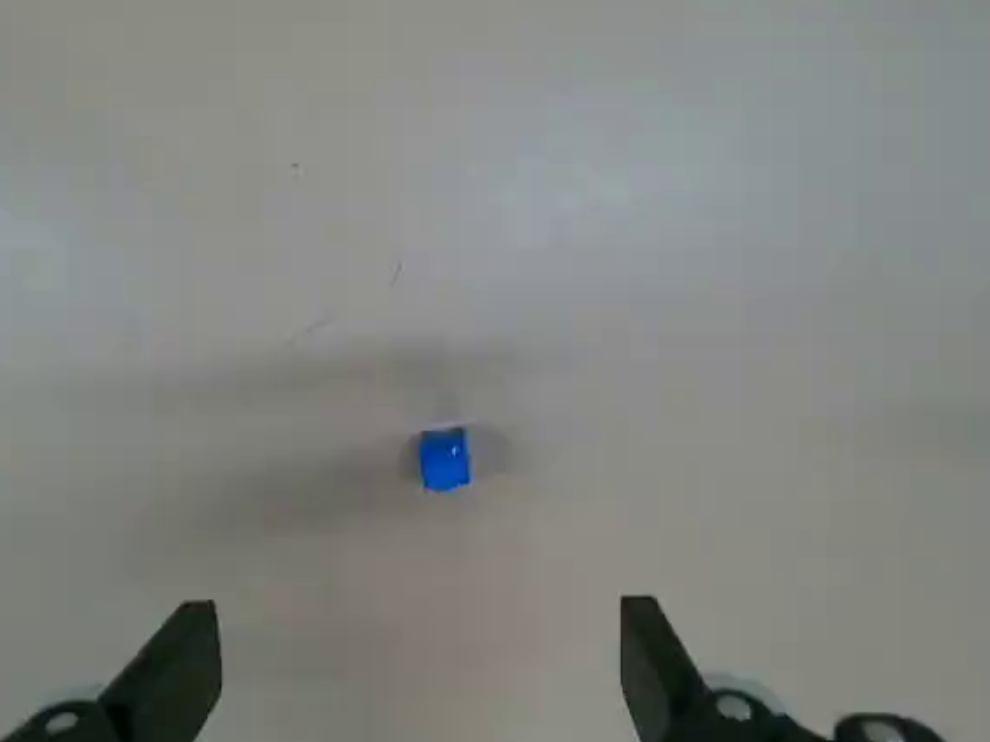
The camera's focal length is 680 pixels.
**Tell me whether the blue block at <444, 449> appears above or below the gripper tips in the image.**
above

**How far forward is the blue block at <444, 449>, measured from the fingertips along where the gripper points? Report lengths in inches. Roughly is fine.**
11

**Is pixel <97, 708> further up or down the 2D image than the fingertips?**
down

